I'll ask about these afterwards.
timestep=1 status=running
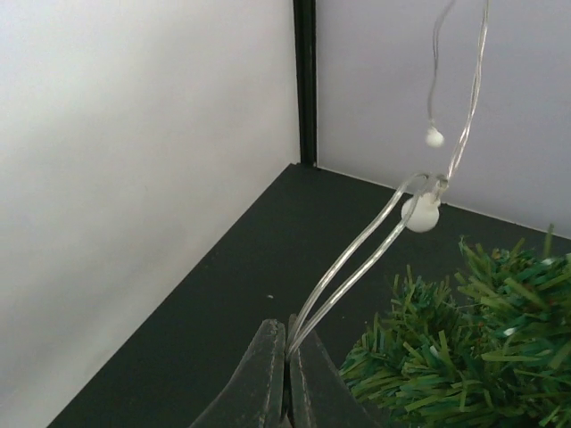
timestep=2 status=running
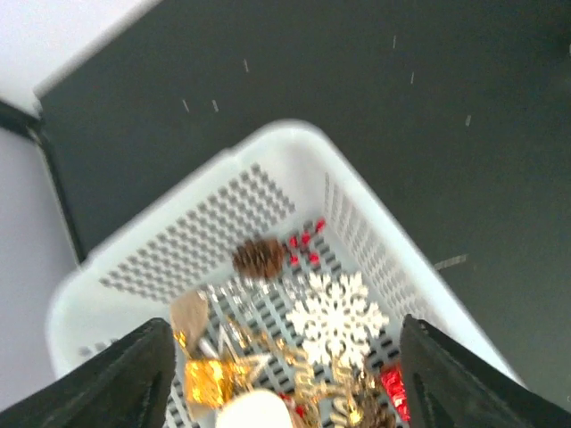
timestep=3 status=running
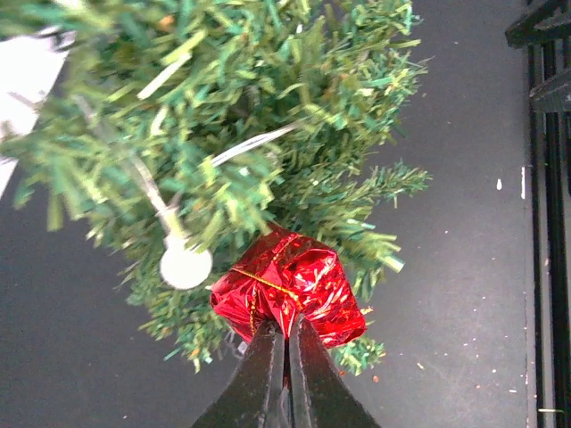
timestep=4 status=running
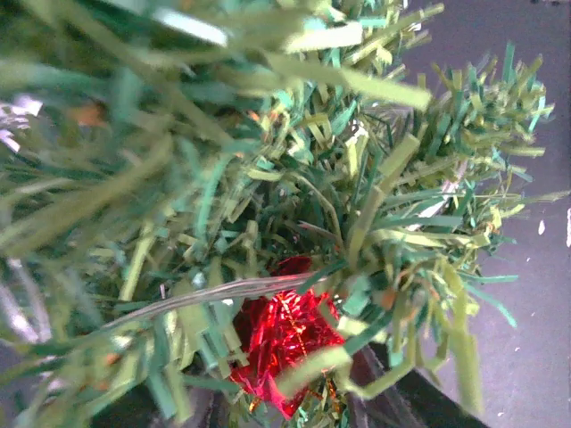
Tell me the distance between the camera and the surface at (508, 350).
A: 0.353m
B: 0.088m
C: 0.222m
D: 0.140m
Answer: A
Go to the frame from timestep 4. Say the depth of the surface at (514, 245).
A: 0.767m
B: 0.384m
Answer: B
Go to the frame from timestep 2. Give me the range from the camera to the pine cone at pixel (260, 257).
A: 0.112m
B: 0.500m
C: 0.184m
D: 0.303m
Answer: D
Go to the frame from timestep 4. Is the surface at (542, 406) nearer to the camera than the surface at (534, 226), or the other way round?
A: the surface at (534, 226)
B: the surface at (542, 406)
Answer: B
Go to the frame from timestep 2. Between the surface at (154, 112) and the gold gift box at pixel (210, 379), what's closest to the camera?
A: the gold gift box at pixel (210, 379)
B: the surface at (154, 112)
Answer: A
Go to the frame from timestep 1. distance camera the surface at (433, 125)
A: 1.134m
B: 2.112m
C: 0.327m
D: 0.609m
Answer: D
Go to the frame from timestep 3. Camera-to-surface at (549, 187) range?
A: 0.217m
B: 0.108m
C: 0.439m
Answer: C
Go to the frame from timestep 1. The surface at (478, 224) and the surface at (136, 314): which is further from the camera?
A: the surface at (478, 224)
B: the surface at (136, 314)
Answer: A
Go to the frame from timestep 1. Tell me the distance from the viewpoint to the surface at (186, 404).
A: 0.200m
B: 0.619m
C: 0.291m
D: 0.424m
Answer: D
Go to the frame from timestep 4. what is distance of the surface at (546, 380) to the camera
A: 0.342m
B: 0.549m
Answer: A
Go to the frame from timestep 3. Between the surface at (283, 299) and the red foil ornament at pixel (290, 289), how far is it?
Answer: 0.003m
